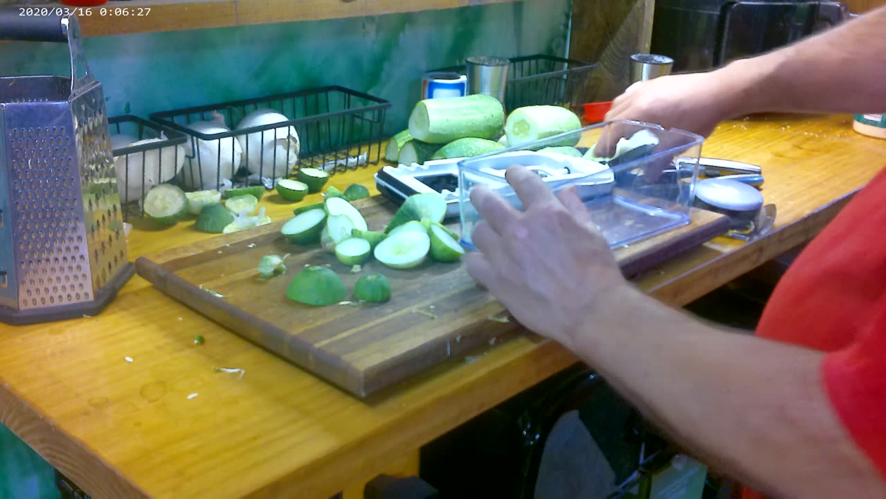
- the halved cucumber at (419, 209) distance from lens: 117.0 centimetres
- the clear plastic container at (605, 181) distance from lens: 117.4 centimetres
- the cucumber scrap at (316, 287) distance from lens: 103.1 centimetres
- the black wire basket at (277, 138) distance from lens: 134.1 centimetres
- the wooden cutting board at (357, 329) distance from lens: 99.5 centimetres
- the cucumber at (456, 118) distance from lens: 142.6 centimetres
